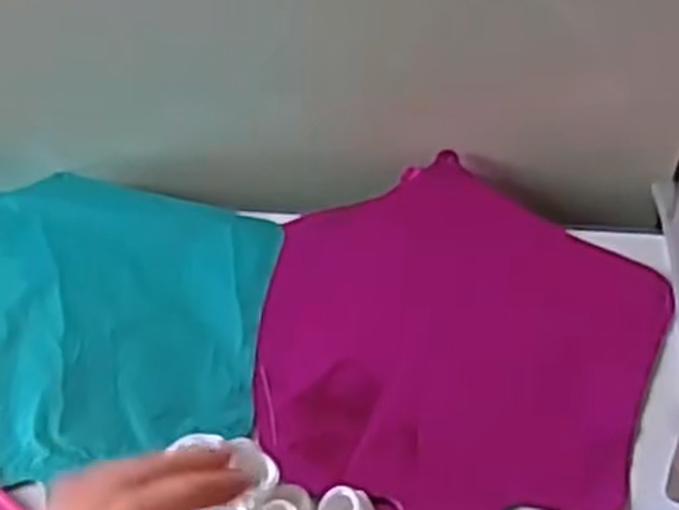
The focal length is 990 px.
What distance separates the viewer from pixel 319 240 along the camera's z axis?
0.585m

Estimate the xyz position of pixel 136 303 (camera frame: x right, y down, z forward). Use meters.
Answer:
(-0.114, 0.027, 0.546)

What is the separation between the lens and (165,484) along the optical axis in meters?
0.309

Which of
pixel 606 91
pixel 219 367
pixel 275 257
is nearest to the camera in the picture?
pixel 219 367

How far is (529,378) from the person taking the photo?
51.5cm

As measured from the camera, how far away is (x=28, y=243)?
1.909 ft

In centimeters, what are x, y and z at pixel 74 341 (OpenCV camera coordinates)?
(-14.3, 4.7, 52.4)

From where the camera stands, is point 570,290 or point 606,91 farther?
point 606,91

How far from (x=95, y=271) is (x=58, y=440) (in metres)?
0.121

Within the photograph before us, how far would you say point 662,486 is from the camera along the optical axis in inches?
18.52

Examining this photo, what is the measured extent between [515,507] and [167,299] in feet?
0.718

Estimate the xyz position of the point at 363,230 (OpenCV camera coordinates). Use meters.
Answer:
(0.013, -0.014, 0.589)

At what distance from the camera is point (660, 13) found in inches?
26.41

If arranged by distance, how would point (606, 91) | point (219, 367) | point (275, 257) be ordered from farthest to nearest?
point (606, 91)
point (275, 257)
point (219, 367)

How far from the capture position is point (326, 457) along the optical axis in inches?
18.57

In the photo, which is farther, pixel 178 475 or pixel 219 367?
pixel 219 367

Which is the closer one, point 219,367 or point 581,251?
point 219,367

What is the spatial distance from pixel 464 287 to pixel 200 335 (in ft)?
0.488

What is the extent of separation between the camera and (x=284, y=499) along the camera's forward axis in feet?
1.451

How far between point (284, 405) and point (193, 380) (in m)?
0.050

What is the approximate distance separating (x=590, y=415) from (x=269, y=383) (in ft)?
0.531

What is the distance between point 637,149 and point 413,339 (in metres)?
0.250

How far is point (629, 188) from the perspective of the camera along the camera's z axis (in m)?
0.690
